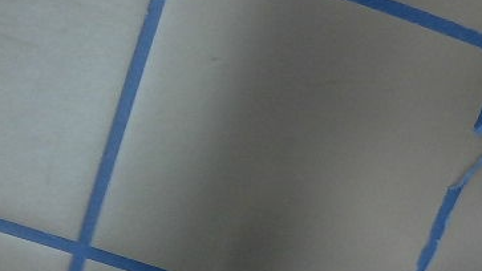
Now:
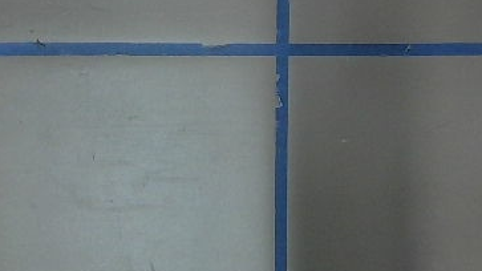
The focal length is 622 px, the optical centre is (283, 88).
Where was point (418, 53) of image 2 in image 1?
out of view
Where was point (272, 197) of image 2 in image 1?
[116, 96]
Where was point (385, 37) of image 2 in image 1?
out of view
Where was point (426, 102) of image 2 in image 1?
[325, 50]
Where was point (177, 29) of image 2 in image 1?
out of view
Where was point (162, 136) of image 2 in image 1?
out of view
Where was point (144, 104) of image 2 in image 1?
out of view
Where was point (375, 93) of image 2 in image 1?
[270, 19]
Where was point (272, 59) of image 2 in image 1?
out of view
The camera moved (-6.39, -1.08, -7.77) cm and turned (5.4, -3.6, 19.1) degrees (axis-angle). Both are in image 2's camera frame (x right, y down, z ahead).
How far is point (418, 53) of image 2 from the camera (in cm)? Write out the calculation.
Same point in image 1: out of view, so can't triangulate
Estimated depth ≈ 49.1 cm
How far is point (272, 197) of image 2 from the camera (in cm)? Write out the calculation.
Same point in image 1: (116, 96)
Lens distortion: small
Without the rotation = (116, 96) rotated by (-5.4, 3.6, -19.1) degrees = (177, 201)
Disparity in x = 177 - 272 = -95 px
Pixels from centre = 177 - 283 = -106 px
Depth = (focal length × move right - pixels from centre × move ahead) / disparity = (622 × (-6.39) - (-106) × (-7.77)) / (-95) = (-3974.58 - 823.62) / (-95) = -4798.2 / (-95) = 50.5 cm
